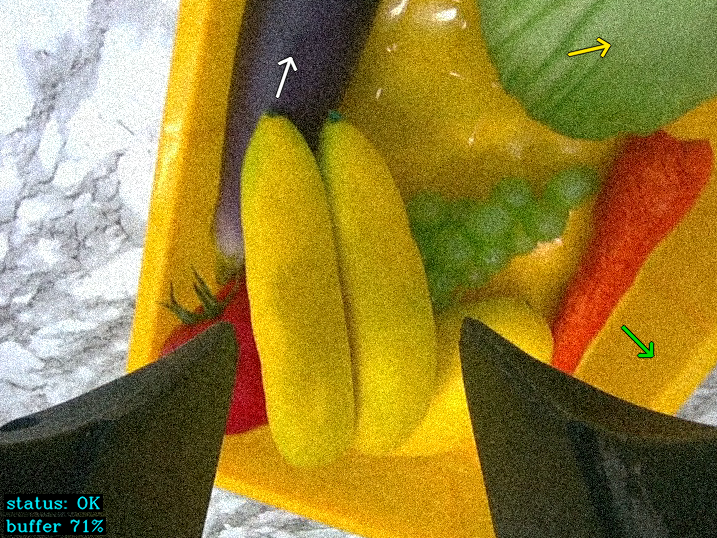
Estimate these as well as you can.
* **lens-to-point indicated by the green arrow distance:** 22 cm
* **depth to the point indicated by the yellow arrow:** 14 cm
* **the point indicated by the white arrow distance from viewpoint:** 19 cm
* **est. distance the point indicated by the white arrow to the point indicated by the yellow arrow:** 11 cm
